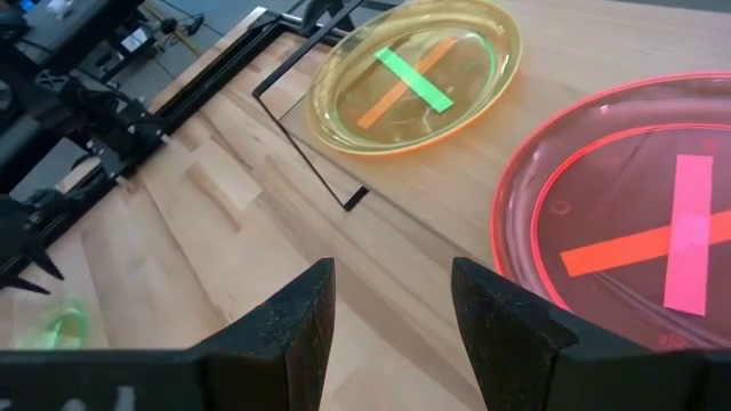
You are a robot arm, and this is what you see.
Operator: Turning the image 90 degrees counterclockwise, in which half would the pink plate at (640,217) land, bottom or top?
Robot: Top
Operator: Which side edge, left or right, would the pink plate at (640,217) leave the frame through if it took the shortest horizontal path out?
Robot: Right
